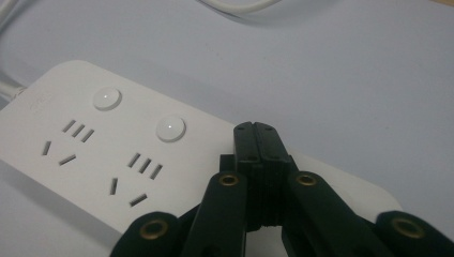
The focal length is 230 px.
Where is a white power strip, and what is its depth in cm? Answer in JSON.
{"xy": [119, 147], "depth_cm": 11.3}
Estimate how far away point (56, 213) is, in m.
0.129
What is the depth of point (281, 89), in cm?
17.0
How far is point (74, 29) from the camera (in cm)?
20.1
